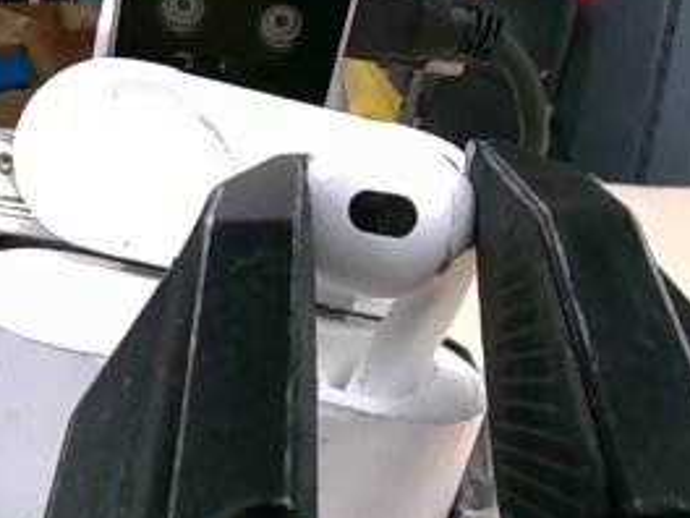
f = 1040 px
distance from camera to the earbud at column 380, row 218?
98 millimeters or so.
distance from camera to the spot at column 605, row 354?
67 millimeters or so.
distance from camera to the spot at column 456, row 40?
214 millimeters or so.
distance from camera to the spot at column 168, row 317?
71 millimeters or so.
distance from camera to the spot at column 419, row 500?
117 millimeters or so.
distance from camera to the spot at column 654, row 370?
66 millimeters or so.
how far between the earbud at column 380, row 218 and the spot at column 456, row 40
Close to 125 millimeters.
